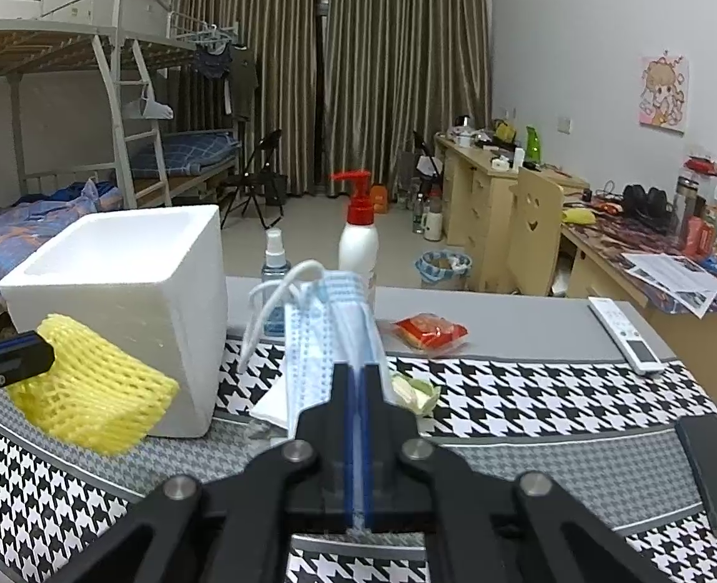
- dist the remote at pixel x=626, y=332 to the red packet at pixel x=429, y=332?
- 296 millimetres
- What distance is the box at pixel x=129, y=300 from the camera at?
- 231 millimetres
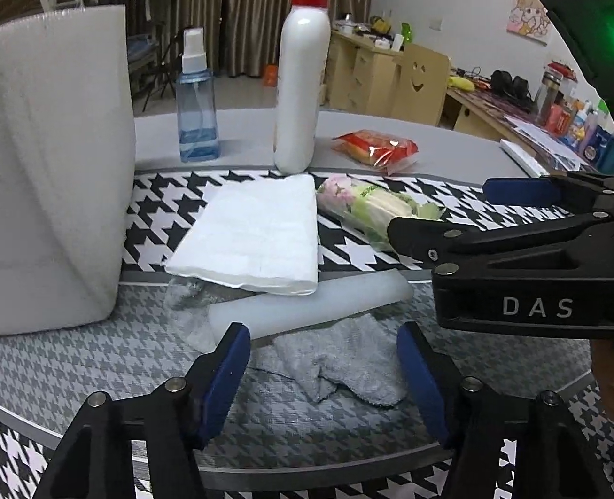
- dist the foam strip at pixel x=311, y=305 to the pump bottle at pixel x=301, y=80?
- 163 millimetres
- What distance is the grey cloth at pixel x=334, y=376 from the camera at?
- 118 millimetres
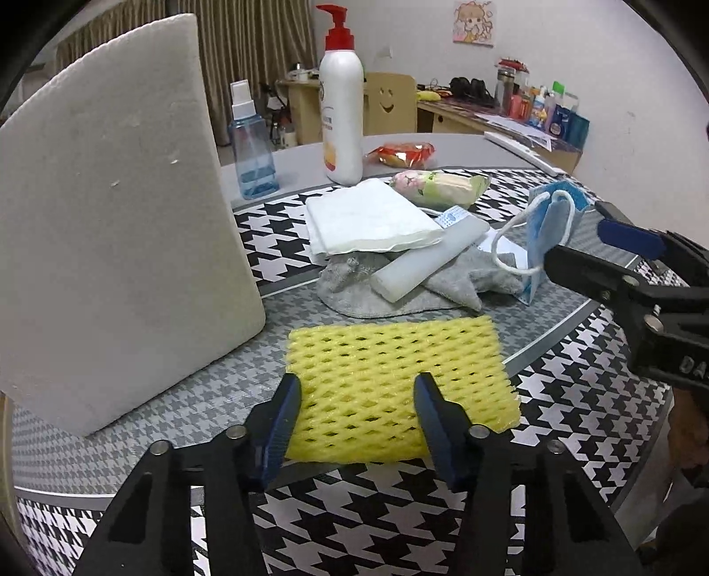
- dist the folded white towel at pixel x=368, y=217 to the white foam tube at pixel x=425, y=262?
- 49 millimetres
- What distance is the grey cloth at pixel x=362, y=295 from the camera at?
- 162 millimetres
